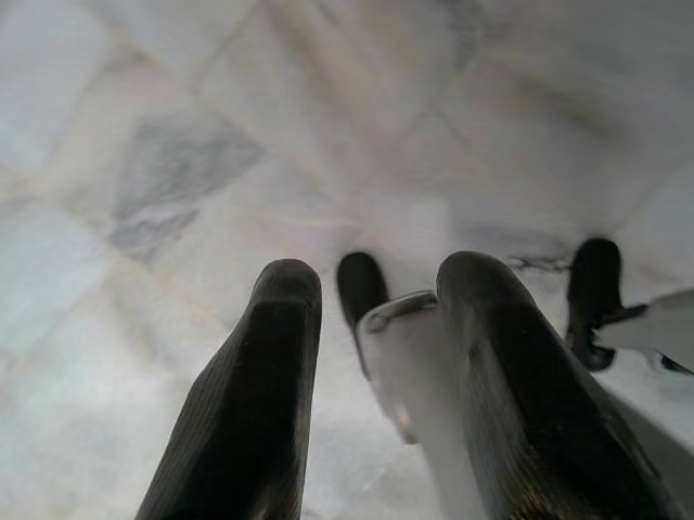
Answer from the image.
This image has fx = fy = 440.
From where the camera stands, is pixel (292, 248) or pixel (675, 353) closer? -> pixel (675, 353)
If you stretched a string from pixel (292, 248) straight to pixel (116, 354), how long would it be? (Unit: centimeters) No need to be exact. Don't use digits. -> thirty-one centimetres
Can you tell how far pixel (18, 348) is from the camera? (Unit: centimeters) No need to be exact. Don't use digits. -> sixty-five centimetres
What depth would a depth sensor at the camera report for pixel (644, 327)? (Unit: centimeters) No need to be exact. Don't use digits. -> forty-eight centimetres
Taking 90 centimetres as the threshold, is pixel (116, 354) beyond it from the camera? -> no
